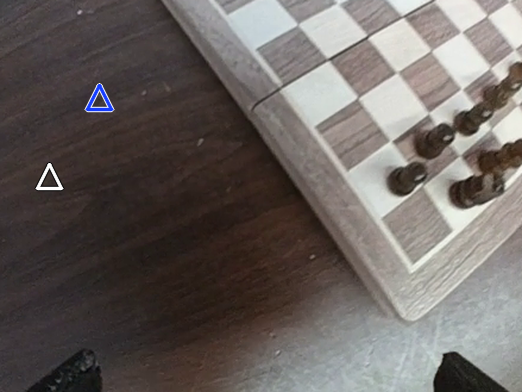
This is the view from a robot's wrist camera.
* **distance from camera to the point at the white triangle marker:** 9 inches
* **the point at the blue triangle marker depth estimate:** 9 inches
